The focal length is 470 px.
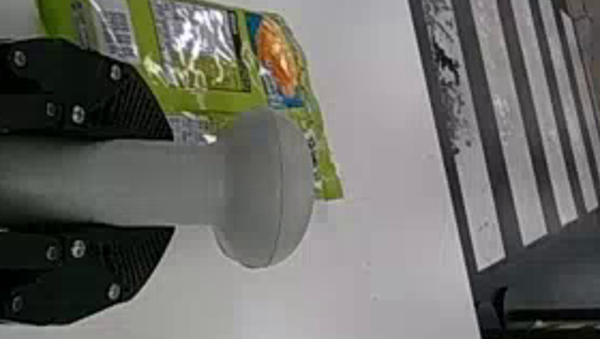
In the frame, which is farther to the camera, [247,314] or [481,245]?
[481,245]

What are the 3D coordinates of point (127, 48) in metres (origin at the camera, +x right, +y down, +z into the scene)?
(-0.094, -0.066, 0.259)

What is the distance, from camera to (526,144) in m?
3.338

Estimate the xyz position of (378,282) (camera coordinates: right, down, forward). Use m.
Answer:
(0.081, 0.117, 0.477)

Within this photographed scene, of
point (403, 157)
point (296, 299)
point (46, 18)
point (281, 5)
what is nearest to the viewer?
point (46, 18)

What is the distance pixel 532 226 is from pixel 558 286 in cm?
54.5

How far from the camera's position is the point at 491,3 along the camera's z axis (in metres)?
3.377

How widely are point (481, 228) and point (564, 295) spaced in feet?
4.600

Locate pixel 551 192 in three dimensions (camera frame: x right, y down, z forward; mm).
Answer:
(1972, 178, 3557)

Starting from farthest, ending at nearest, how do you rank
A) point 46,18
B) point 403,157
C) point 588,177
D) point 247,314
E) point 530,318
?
point 588,177 > point 530,318 > point 403,157 > point 247,314 > point 46,18

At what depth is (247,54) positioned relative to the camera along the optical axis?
321 mm

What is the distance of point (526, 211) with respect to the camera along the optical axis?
10.052ft

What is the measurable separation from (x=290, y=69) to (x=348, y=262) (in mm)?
197

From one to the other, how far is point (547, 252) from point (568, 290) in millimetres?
467

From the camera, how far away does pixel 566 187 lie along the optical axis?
3.895 metres

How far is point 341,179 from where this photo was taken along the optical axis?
0.468 meters

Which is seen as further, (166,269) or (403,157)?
(403,157)

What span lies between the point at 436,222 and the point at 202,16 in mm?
406

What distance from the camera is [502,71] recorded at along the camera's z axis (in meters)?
3.247

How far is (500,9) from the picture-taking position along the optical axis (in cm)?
349.4

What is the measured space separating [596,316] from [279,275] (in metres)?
2.441

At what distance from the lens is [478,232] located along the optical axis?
2.456 metres
